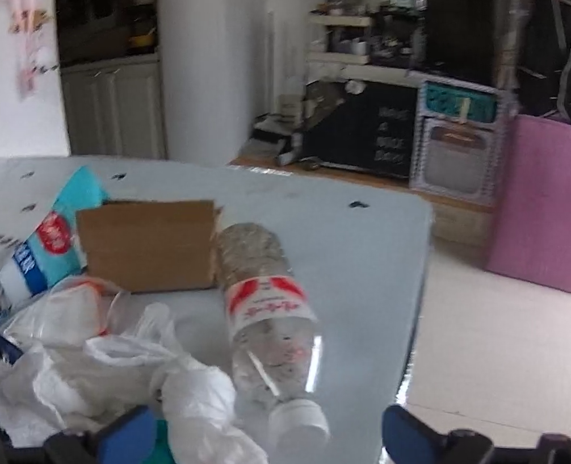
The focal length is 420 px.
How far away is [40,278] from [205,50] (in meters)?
2.126

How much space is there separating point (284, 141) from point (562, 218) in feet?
5.301

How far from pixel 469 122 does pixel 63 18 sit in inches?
122.85

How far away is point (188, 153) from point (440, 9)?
1717mm

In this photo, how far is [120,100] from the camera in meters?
2.527

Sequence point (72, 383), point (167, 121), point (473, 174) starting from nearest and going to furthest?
point (72, 383) → point (473, 174) → point (167, 121)

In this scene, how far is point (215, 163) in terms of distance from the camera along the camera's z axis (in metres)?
2.477

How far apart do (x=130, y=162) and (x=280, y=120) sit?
1.960 m

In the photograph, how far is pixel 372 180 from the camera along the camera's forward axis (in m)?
2.213

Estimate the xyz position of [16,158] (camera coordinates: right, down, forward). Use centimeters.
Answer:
(-68.1, -22.0, 91.9)

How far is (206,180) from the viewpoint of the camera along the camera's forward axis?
682mm

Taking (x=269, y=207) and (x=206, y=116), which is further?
(x=206, y=116)

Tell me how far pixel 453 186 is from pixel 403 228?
1.667 metres

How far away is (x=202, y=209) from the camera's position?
1.160 feet

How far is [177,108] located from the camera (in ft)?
7.869

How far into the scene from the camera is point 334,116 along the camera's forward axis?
2.210 meters

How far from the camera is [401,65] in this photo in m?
1.994

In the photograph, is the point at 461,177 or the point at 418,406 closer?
the point at 418,406

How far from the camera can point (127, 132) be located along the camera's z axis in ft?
8.594

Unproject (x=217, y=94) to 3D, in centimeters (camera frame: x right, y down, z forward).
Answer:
(-37.3, -78.2, 227.2)

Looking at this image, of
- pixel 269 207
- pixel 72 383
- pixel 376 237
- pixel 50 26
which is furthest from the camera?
pixel 50 26

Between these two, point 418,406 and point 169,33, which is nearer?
point 418,406

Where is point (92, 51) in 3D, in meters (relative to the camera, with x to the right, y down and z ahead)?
(-1.475, -1.479, 2.867)
